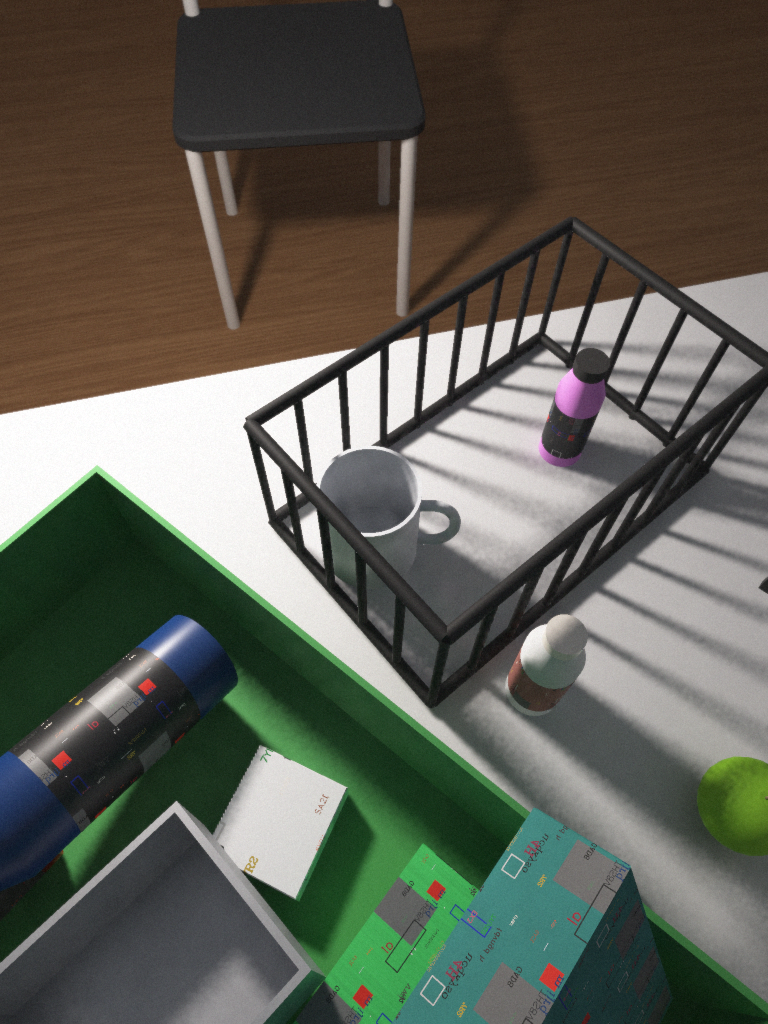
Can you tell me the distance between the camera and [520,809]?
0.482 meters

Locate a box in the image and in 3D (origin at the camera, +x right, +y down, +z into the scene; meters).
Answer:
(280,821), at (-0.078, 0.233, 0.560)

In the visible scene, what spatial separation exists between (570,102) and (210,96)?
121.1 centimetres

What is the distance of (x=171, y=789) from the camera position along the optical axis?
0.597 m

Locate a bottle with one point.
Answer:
[575,408]

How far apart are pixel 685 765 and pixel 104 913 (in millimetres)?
456

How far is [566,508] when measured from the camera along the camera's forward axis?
2.406ft

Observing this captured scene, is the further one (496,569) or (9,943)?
(496,569)

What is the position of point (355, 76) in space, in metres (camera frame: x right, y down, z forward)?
(-0.052, -0.791, 1.352)

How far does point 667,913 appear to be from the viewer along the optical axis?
1.835 feet

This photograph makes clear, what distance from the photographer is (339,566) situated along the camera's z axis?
26.30 inches

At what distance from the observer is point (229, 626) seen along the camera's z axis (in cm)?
66.6

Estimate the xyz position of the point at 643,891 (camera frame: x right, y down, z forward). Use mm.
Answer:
(197, 289, 566)

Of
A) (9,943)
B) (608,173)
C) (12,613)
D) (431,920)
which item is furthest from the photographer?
(608,173)

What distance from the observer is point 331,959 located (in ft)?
1.772

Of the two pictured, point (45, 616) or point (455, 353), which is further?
point (455, 353)

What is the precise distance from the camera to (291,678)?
2.110 feet

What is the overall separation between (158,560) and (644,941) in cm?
49.8

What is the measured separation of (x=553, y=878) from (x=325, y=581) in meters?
0.369
